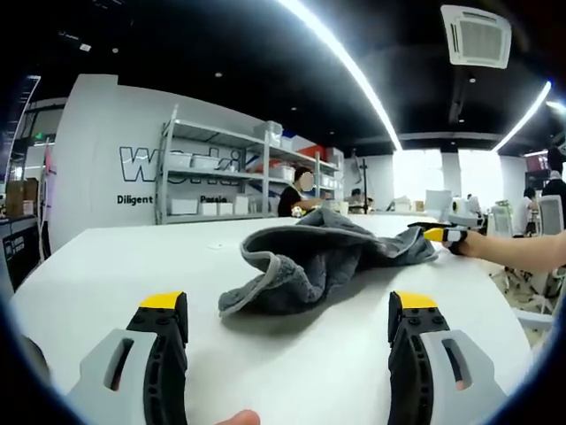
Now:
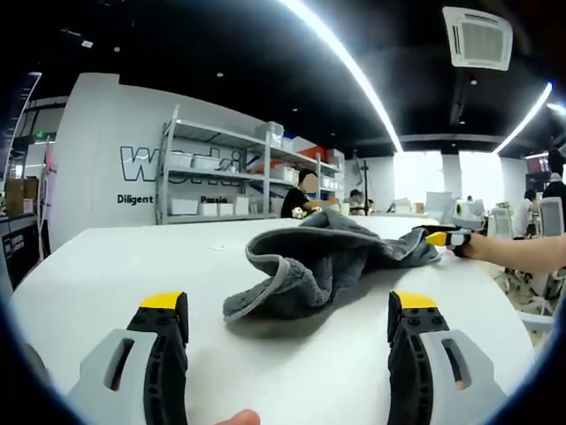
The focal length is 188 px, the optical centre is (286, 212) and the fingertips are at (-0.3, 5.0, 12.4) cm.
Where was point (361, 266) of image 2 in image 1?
[354, 263]
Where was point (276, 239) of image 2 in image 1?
[271, 237]
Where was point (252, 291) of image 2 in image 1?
[245, 287]
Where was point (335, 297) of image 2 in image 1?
[328, 294]
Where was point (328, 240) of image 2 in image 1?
[322, 238]
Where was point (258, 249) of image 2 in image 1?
[253, 246]
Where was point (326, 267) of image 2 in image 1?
[320, 265]
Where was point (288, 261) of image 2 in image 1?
[279, 258]
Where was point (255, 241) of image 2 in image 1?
[250, 239]
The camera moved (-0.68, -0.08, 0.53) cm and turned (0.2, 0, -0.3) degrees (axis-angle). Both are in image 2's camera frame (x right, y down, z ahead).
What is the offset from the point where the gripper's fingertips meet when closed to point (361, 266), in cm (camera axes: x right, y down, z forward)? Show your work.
Same point in image 1: (354, 263)
Lens distortion: small
Corrected for the turn = (354, 263) rotated by (-0.2, 0, 0.3) degrees = (354, 264)
Disparity in x = 354 − 361 = -7 px, too small to triangulate
Depth by eye ≈ 20.8 cm
Right of the camera ≈ 9.1 cm
Down from the camera ≈ 6.5 cm
From the fingertips = (right, down, depth) − fingertips = (9.1, 6.5, 20.8) − (-0.3, 5.0, 12.4) = (9.4, 1.5, 8.4) cm
Between the fingers? no
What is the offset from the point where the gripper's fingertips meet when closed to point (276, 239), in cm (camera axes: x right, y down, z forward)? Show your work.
Same point in image 1: (271, 237)
Lens distortion: small
Corrected for the turn = (271, 237) rotated by (-0.2, 0, 0.3) degrees = (271, 238)
Disparity in x = 271 − 276 = -5 px, too small to triangulate
Depth by eye ≈ 21.3 cm
Right of the camera = (x − centre x) × depth ÷ focal length = (276 − 286) × 21.3 ÷ 188 = -1.1 cm
Down from the camera = (y − centre y) × depth ÷ focal length = (239 − 212) × 21.3 ÷ 188 = 3.1 cm
From the fingertips = (right, down, depth) − fingertips = (-1.1, 3.1, 21.3) − (-0.3, 5.0, 12.4) = (-0.8, -1.9, 8.9) cm
Between the fingers? no
